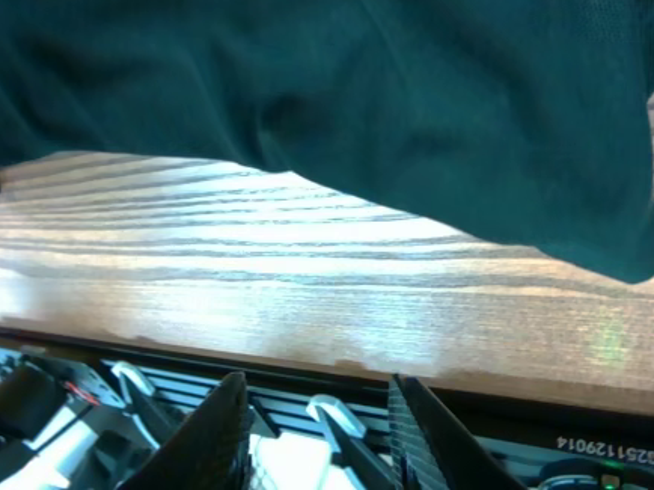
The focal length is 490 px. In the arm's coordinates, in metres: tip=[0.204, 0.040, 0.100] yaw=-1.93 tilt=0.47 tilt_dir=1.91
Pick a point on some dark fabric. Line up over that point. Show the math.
Dark fabric: at (433, 76)
Spot straight below the gripper: (441, 130)
Offset right in the picture: about -0.006 m
Offset up in the picture: about 0.020 m
Picture right, in the arm's axes = (cos(yaw), sin(yaw)) = (cos(-1.93), sin(-1.93)) = (-0.352, -0.936)
Picture up, in the arm's axes = (-sin(yaw), cos(yaw)) = (0.936, -0.352)
Move = offset right * picture right + offset up * picture up = -0.006 * (-0.352, -0.936) + 0.020 * (0.936, -0.352) = (0.021, -0.001) m
New position = tip + move = (0.204, 0.040) + (0.021, -0.001) = (0.225, 0.039) m
Length of the move = sqrt(0.021^2 + (-0.001)^2) = 0.021 m
Lined up to begin with (within 0.02 m)? 0.021 >= 0.02, so no
